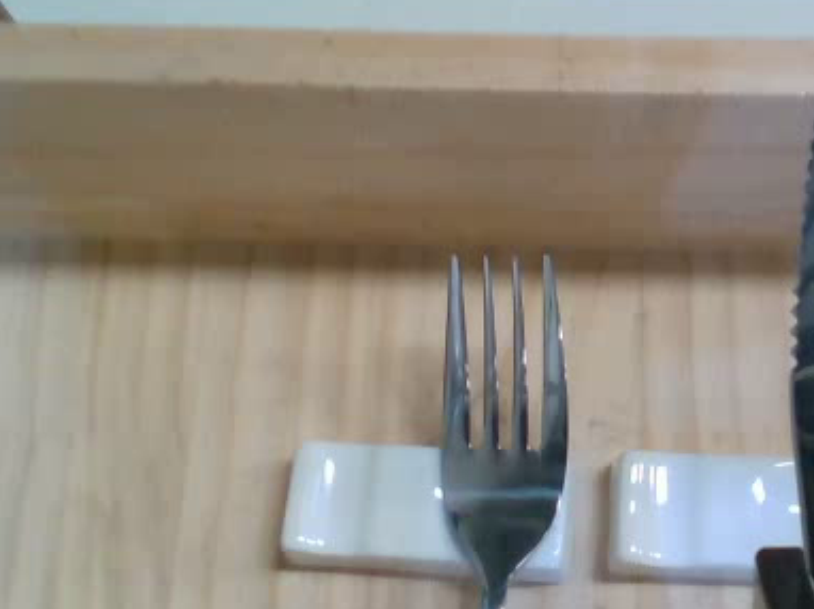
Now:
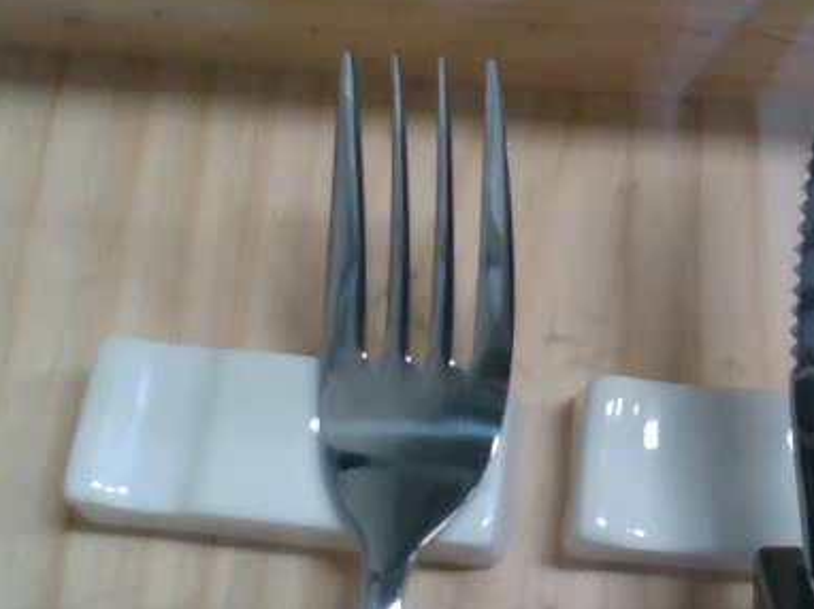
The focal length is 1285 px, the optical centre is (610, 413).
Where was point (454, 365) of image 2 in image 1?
[530, 449]
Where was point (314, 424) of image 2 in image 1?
[438, 493]
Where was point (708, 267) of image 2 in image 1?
[700, 369]
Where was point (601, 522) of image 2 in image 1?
[633, 549]
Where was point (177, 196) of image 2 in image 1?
[334, 340]
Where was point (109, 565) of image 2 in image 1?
[306, 593]
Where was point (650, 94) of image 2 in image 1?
[655, 249]
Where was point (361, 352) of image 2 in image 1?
[467, 444]
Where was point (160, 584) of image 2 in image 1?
[342, 603]
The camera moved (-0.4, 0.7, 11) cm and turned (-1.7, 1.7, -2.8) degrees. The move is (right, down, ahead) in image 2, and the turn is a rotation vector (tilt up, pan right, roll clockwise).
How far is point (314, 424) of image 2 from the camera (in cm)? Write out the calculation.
Match in image 1: (438, 493)
Lens distortion: small
Without the rotation = (438, 493) rotated by (1.7, -1.7, 2.8) degrees = (396, 446)
Parallax in x = 396 − 314 = 82 px
Pixels from centre = 396 − 610 = -214 px
Depth = (focal length × move right − pixels from centre × move ahead) ÷ parallax = (1285 × (-0.4) − (-214) × 11) ÷ 82 = (-514 − (-2354)) ÷ 82 = 1840 ÷ 82 = 22.4 cm
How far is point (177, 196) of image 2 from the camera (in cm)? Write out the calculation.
Match in image 1: (334, 340)
Lens distortion: small
Without the rotation = (334, 340) rotated by (1.7, -1.7, 2.8) degrees = (298, 287)
Parallax in x = 298 − 177 = 121 px
Pixels from centre = 298 − 610 = -312 px
Depth = (focal length × move right − pixels from centre × move ahead) ÷ parallax = (1285 × (-0.4) − (-312) × 11) ÷ 121 = (-514 − (-3432)) ÷ 121 = 2918 ÷ 121 = 24.1 cm
